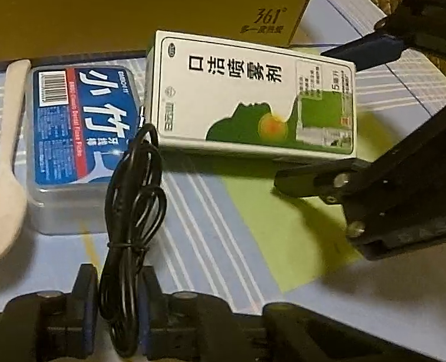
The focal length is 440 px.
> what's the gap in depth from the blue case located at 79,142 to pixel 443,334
It's 1.5 in farther away.
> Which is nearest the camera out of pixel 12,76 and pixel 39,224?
Going with pixel 39,224.
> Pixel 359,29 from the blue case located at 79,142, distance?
approx 12.9 in
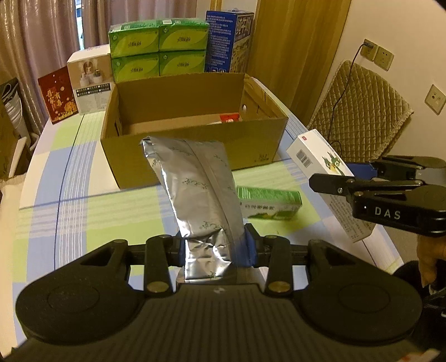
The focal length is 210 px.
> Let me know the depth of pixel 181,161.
I'd estimate 5.2 in.
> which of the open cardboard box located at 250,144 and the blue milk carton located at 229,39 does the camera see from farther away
My answer is the blue milk carton.
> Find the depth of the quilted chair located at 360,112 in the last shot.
Depth: 28.9 in.
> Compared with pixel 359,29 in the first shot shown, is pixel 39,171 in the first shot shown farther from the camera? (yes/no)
no
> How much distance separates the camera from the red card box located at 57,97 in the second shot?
Roughly 17.0 in from the viewpoint.
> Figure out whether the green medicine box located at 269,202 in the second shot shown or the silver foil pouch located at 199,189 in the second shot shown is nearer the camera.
Pretty sure it's the silver foil pouch.
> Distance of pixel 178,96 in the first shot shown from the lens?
Approximately 8.0 in.
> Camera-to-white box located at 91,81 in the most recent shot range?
Close to 17.8 in.
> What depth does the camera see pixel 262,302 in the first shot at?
Close to 7.5 in.
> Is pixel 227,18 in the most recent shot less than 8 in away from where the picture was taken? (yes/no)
no
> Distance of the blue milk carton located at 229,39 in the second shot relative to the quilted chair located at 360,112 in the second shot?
About 25.6 in, straight-line.
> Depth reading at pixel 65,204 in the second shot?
The camera is 13.2 in from pixel 65,204 in the second shot.
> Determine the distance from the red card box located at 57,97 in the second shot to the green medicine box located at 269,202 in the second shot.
About 24.4 in.
